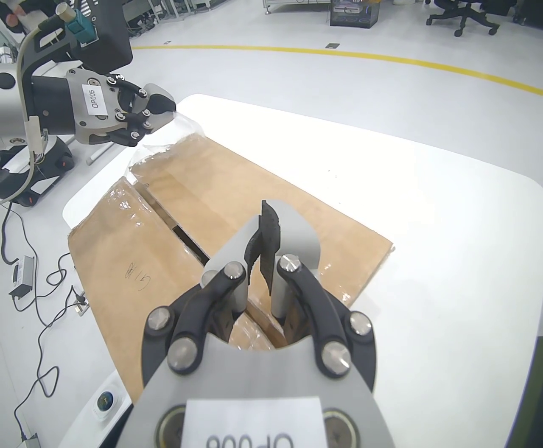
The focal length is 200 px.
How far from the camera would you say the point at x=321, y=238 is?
18.1 cm
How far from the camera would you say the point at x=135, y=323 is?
18.0 cm
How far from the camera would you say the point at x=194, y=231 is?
21.1 cm
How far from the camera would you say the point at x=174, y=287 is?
18.4 cm
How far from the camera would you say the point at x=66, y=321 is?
102.9 cm
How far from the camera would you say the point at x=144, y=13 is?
374.8 cm
